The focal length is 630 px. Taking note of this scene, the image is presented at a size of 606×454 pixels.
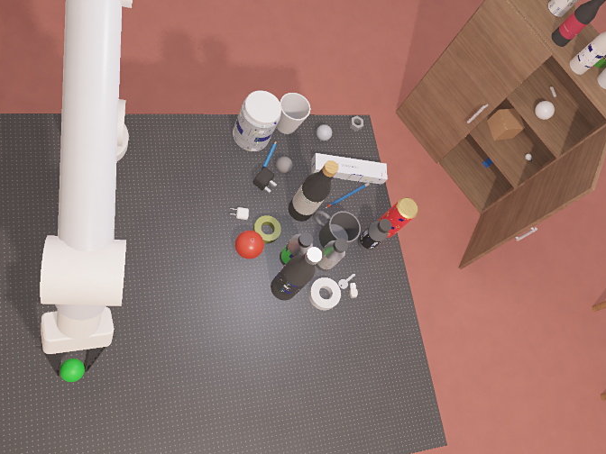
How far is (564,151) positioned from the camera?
7.281 feet

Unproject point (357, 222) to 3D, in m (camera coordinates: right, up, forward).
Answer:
(0.125, 0.009, 1.434)

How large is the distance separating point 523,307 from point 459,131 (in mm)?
781

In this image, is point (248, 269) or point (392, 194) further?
point (392, 194)

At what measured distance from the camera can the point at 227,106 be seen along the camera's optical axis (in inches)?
99.04

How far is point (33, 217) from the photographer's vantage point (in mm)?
1310

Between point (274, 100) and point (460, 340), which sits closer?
point (274, 100)

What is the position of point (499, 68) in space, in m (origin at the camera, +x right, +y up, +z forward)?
(0.694, 0.561, 2.188)

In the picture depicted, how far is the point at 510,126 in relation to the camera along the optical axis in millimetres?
2423

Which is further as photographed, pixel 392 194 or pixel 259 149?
pixel 392 194

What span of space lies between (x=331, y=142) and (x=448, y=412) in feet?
4.114

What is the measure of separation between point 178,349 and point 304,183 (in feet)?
1.424

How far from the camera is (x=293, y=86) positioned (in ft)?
8.672

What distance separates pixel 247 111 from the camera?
138.4cm

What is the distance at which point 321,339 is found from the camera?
138.8 cm

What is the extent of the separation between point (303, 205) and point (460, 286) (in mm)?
1320

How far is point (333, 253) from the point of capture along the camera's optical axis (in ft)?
4.469
